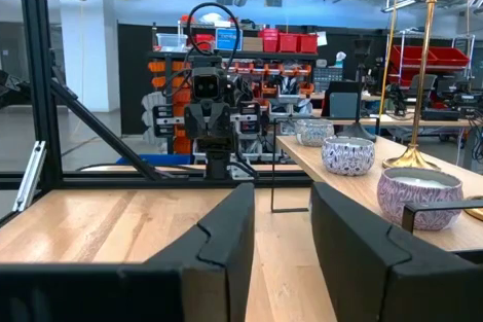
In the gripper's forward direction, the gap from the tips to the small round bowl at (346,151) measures 25 centimeters.
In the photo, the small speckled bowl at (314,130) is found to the right of the gripper.
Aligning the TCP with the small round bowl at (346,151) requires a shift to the right.
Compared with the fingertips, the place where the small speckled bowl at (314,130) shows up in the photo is higher.
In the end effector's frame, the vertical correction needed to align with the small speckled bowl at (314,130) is 11 centimeters down.
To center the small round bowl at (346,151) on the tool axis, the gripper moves 10 centimeters right and 9 centimeters down.
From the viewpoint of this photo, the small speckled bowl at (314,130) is 51 centimeters away.
